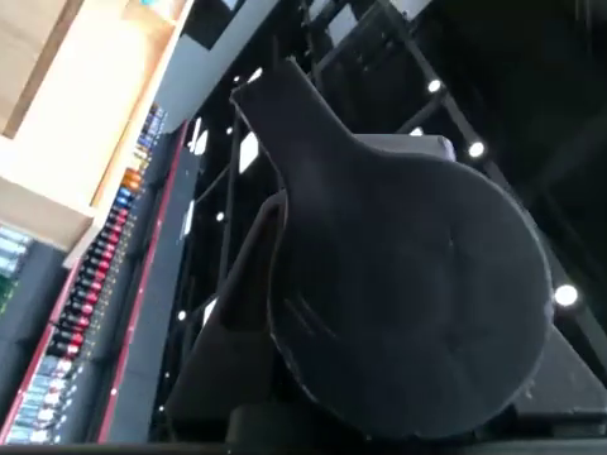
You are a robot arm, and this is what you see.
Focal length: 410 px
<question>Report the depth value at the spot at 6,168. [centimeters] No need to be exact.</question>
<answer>Estimated at 70 centimeters.</answer>
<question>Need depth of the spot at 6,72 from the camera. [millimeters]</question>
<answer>Maybe 593 millimeters.</answer>
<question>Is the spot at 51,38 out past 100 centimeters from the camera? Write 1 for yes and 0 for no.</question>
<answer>0</answer>
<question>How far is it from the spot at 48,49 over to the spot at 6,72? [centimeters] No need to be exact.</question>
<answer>Approximately 7 centimeters.</answer>
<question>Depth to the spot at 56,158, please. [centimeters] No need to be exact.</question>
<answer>It's about 87 centimeters away.</answer>
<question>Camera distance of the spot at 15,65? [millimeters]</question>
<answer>Roughly 586 millimeters from the viewpoint.</answer>
